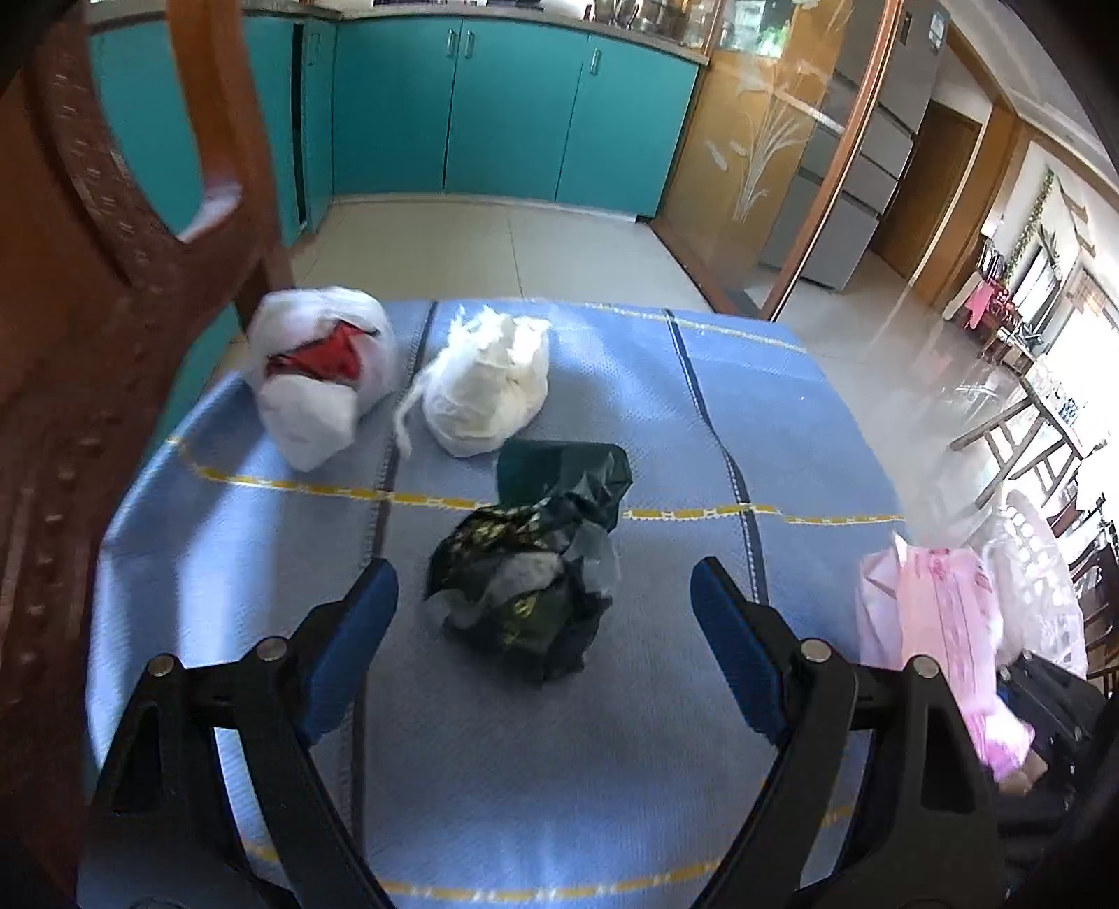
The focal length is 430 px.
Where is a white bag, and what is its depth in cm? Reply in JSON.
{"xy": [489, 392], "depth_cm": 16.8}
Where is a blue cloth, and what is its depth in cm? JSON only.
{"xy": [769, 420], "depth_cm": 24.0}
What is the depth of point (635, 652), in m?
0.148
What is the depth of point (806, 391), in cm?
26.6
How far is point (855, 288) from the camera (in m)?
1.896
